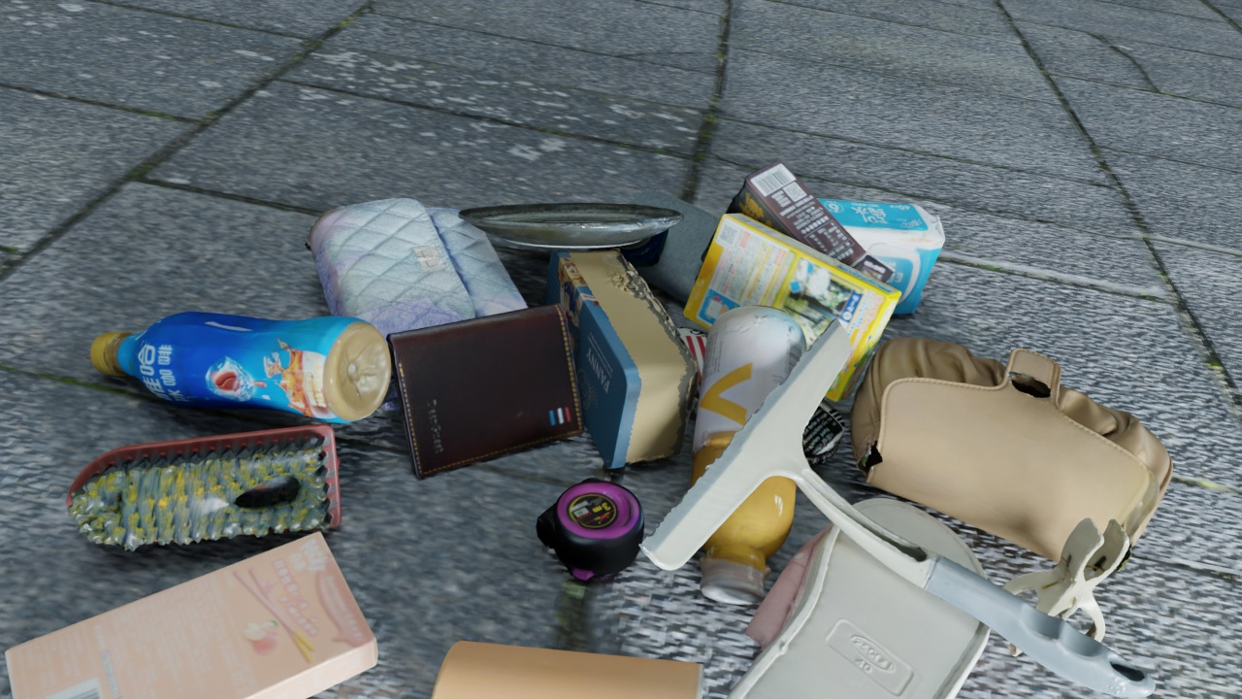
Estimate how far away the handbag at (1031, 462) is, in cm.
60.3
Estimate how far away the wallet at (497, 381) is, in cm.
59.8
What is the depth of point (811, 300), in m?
0.636
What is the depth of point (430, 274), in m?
0.639
